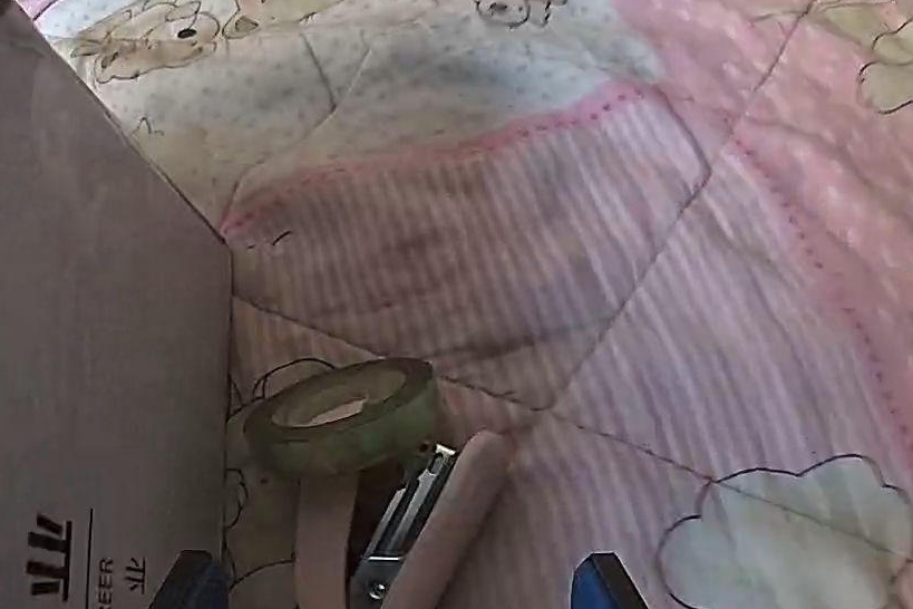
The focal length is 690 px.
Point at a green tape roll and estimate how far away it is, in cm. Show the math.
Pixel: (351, 417)
Edge pixels: (248, 442), (437, 400)
Apparent size = √((437 - 248)² + (442 - 400)²) = 194 px
True size ≈ 4.7 cm
Distance from the camera = focal length × true size / apparent size = 690 × 4.7 / 194 = 16.7 cm
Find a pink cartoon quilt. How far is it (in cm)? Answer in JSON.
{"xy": [605, 100], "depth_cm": 19.9}
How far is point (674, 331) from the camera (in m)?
0.170
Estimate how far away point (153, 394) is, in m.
0.156
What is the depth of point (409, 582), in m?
0.149
